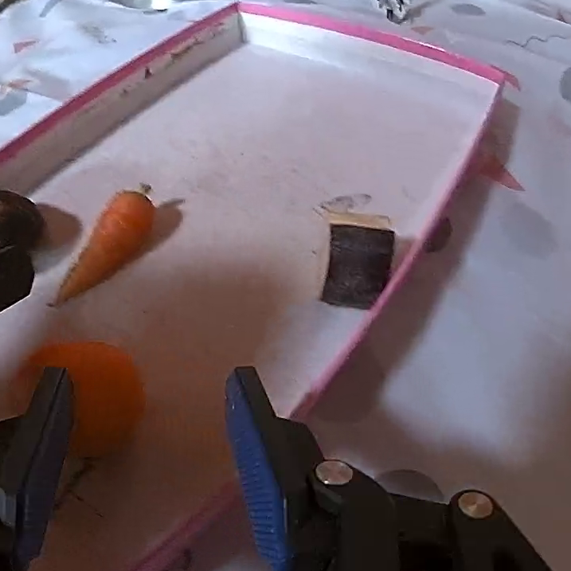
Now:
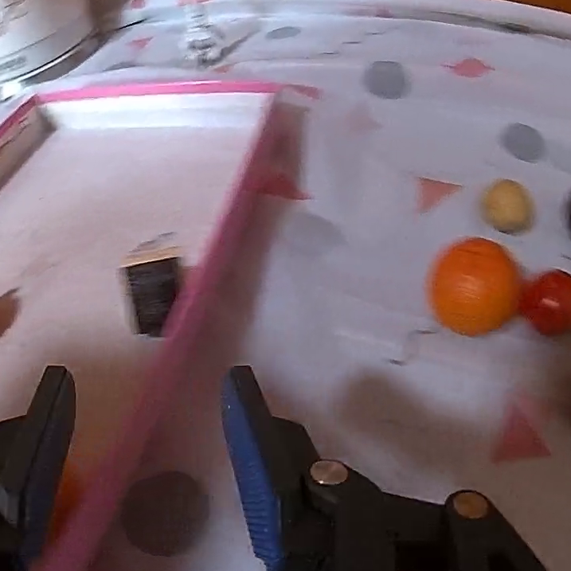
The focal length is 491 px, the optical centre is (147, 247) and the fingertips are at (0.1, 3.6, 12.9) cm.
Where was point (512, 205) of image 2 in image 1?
out of view
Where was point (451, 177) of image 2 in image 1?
out of view
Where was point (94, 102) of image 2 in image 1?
[299, 27]
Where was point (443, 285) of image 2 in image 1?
out of view
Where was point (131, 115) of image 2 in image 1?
[335, 53]
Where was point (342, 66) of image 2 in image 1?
[535, 62]
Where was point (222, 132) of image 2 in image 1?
[437, 99]
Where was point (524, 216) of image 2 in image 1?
out of view
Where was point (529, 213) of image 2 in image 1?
out of view
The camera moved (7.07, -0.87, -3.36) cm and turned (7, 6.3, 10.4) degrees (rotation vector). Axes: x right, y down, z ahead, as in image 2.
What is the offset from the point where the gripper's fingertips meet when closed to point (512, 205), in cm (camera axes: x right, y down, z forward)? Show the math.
Same point in image 1: out of view, so can't triangulate
Depth by eye ≈ 18.2 cm
Right of the camera ≈ 17.1 cm
Down from the camera ≈ -2.0 cm
Offset = (right, down, depth) − fingertips = (17.1, -2.0, 18.2) − (0.1, 3.6, 12.9) = (17.0, -5.6, 5.3) cm
Between the fingers? no
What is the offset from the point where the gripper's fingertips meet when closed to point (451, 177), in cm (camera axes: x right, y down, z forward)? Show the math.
Same point in image 1: out of view, so can't triangulate
Depth by eye ≈ 22.4 cm
Right of the camera ≈ 16.3 cm
Down from the camera ≈ -3.7 cm
Offset = (right, down, depth) − fingertips = (16.3, -3.7, 22.4) − (0.1, 3.6, 12.9) = (16.2, -7.3, 9.5) cm
Between the fingers? no
